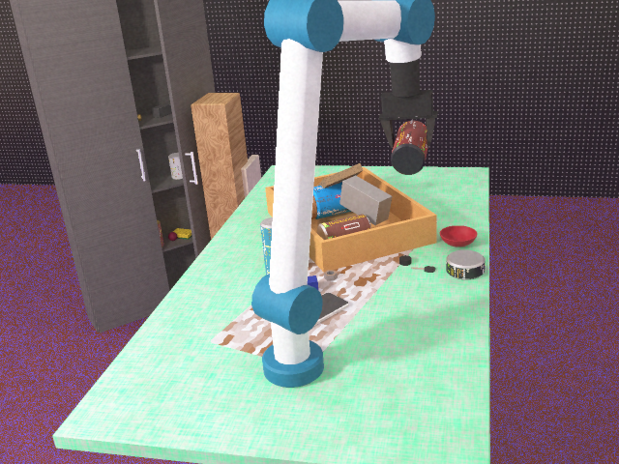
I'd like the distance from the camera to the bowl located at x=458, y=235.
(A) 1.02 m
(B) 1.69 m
B
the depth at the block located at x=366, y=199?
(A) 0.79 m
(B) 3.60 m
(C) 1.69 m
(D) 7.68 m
C
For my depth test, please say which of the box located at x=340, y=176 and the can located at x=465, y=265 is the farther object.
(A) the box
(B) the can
A
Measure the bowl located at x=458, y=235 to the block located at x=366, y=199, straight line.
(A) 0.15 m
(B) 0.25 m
B
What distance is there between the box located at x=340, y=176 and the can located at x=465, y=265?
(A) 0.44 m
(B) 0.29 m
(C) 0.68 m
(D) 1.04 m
A
